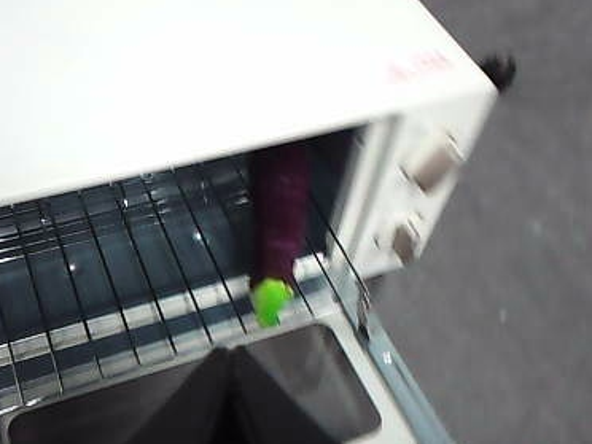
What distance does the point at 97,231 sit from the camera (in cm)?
53.9

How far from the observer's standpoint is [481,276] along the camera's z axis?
610mm

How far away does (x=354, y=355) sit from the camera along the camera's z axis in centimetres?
50.4

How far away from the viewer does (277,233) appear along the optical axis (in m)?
0.466

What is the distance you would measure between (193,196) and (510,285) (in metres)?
0.267

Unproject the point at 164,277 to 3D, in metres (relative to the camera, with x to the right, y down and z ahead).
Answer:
(-0.096, 0.041, 0.521)

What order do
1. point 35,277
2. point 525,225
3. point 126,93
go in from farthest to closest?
point 525,225 > point 35,277 > point 126,93

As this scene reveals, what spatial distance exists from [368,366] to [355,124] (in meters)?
0.177

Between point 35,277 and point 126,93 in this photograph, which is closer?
point 126,93

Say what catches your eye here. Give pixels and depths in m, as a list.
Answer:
- eggplant (279,217): 0.469 m

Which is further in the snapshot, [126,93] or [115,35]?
[115,35]

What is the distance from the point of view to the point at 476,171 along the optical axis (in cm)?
69.1

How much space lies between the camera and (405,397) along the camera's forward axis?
0.482 metres

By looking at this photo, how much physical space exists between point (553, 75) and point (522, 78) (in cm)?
3.4

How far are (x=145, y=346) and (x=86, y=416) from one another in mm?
60

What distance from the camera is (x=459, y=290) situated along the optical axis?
0.598m

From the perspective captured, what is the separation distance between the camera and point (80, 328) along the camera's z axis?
1.579ft

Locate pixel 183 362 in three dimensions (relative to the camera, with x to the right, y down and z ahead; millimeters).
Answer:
(-76, 96, 487)
